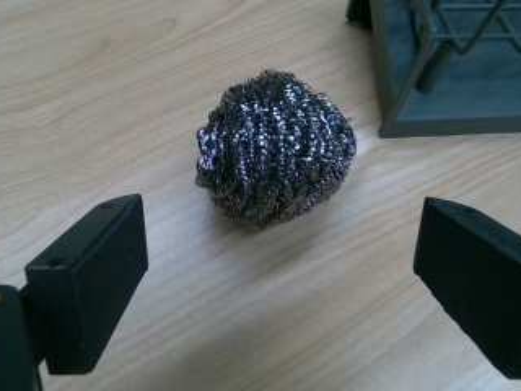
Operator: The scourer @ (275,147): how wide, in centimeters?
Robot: 6.0 centimeters
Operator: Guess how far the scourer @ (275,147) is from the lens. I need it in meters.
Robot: 0.123 meters
